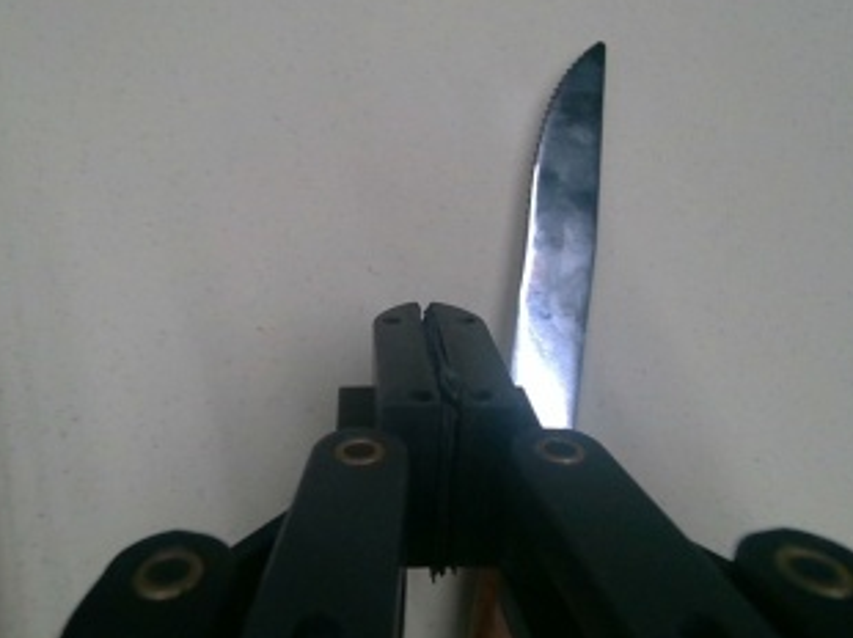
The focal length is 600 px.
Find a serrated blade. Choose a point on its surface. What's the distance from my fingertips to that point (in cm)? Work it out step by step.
Where the fingertips would meet: at (420, 351), depth ≈ 11.2 cm
Serrated blade: at (557, 235), depth ≈ 12.8 cm
Forward = object depth - fingertip depth = 12.8 - 11.2 = 1.6 cm
Right of the fingertips ≈ 3.0 cm
Down from the fingertips ≈ -2.4 cm
Total distance = √(forward² + right² + down²) = √(1.6² + 3.0² + (-2.4)²) = 4.2 cm
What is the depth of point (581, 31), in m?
0.15
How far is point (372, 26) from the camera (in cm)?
14.4
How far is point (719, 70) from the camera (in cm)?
15.1
